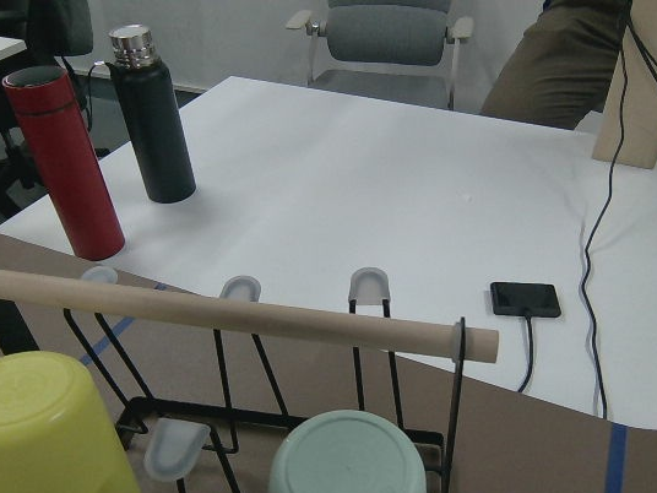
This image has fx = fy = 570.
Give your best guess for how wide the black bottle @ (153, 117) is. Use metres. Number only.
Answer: 0.071
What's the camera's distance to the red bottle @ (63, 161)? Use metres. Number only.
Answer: 0.627
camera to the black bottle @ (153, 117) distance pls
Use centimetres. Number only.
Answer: 74.0
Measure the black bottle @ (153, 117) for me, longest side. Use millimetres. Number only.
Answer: 233
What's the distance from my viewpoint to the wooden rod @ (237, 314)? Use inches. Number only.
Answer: 9.5
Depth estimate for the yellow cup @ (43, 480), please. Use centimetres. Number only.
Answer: 22.7
